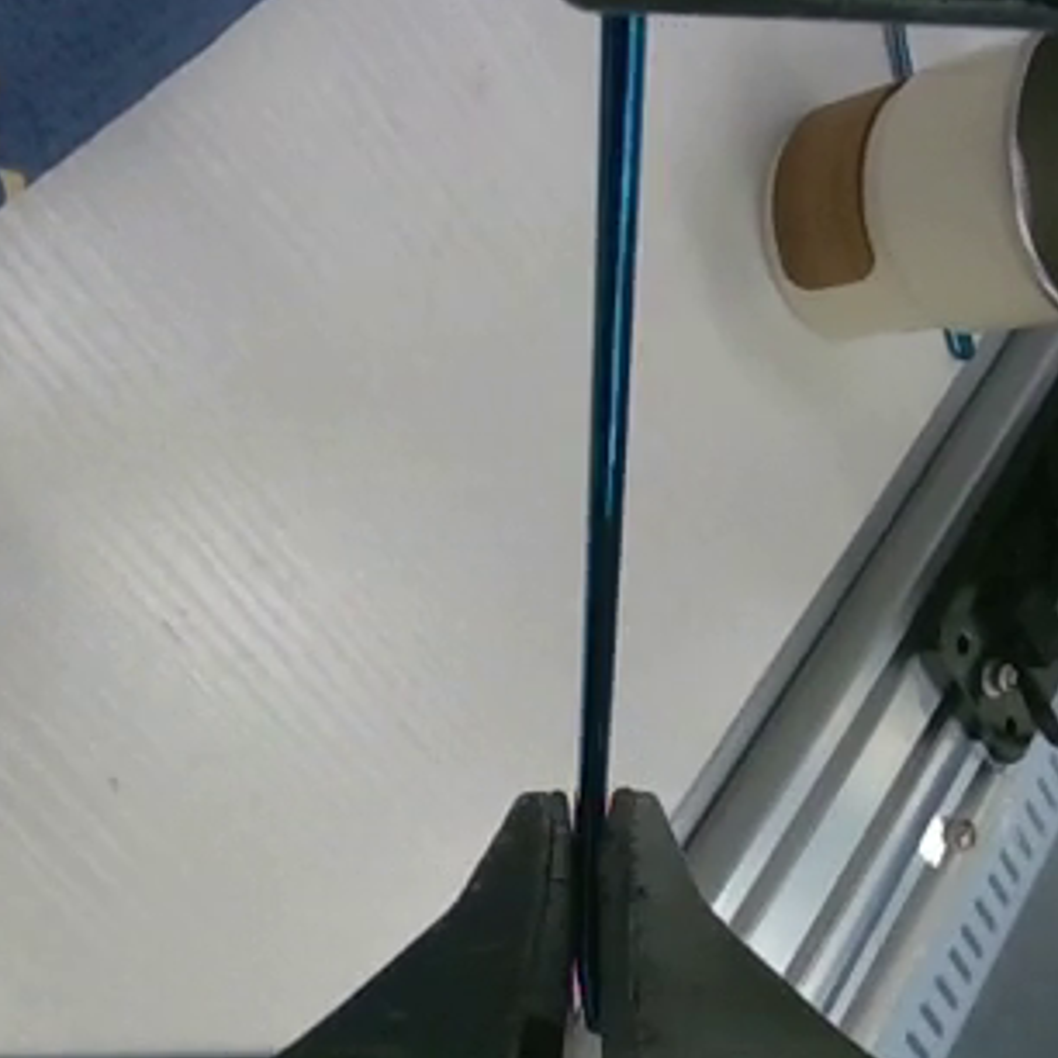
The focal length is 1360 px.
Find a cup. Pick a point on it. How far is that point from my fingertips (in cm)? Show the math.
Where the fingertips would meet: at (586, 830), depth ≈ 14.9 cm
Cup: at (987, 195), depth ≈ 31.8 cm
Ahead = object depth − fingertip depth = 31.8 − 14.9 = 16.9 cm
Right of the fingertips ≈ 9.6 cm
Down from the fingertips ≈ -12.8 cm
Straight-line distance = √(ahead² + right² + down²) = √(16.9² + 9.6² + (-12.8)²) = 23.3 cm
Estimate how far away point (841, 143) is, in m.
0.35
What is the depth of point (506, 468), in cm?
32.4
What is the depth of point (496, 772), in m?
0.33
